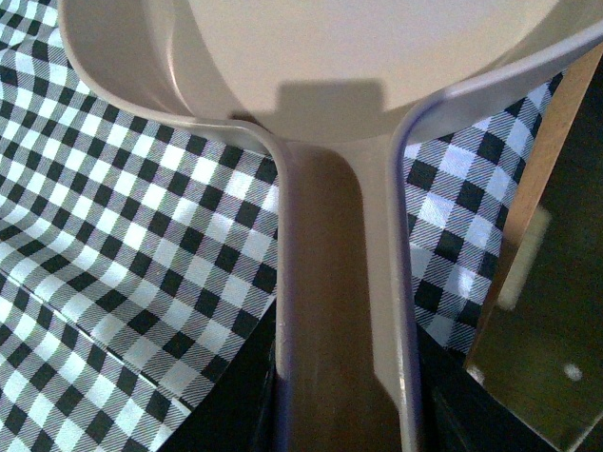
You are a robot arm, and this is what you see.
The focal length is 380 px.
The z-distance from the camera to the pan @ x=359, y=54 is 16.5 cm.
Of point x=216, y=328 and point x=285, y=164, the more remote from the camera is point x=216, y=328.
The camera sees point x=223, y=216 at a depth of 17.3 cm.
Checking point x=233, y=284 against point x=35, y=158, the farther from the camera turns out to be point x=35, y=158.
